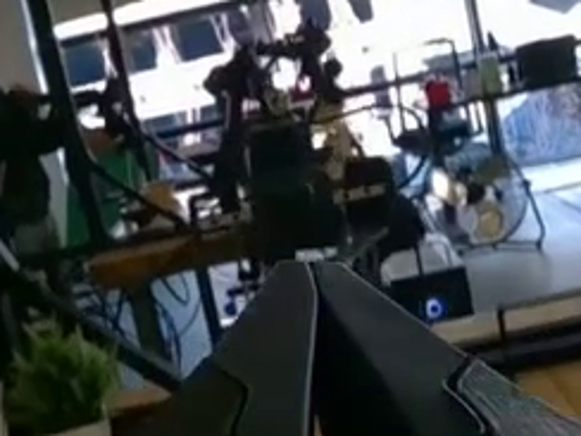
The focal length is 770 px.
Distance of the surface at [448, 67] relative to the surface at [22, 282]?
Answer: ~3.85 m.
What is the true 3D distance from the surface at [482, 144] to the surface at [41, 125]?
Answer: ~2.70 m.
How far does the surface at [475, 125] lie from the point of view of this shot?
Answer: ~4.23 m.
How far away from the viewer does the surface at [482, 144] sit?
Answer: ~4.24 m.
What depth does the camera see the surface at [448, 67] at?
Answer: ~4.37 m.
